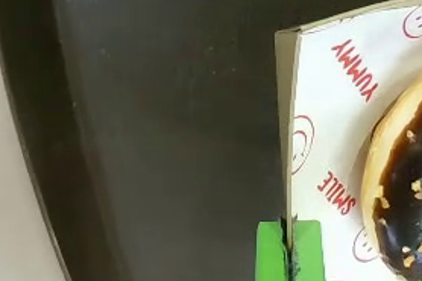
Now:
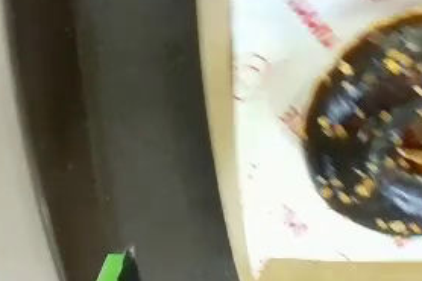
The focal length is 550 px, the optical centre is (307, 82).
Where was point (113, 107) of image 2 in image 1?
[92, 89]
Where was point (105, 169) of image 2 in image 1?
[90, 149]
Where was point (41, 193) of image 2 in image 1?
[30, 169]
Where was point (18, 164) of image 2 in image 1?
[15, 151]
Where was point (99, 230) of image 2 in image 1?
[89, 208]
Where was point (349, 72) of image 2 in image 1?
moved
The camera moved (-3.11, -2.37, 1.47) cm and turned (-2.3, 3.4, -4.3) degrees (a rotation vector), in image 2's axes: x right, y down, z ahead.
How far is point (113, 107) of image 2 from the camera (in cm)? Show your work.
Same point in image 1: (92, 89)
Lens distortion: too large to triangulate
Depth ~ 21.1 cm
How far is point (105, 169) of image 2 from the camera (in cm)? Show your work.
Same point in image 1: (90, 149)
Lens distortion: too large to triangulate
Depth ~ 22.2 cm
